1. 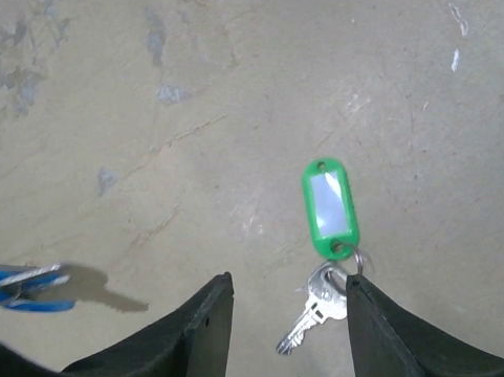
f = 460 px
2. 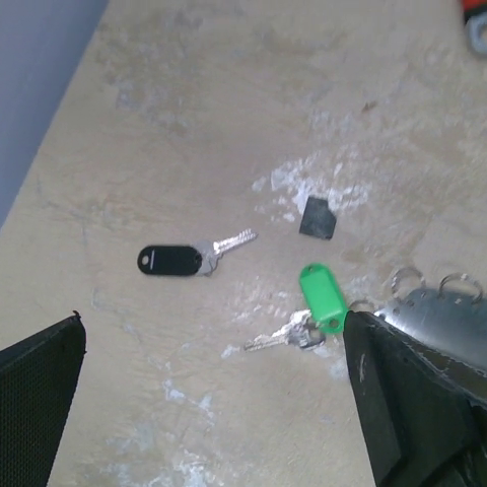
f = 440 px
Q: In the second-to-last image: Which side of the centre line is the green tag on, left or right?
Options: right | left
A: right
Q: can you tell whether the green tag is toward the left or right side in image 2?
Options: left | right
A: right
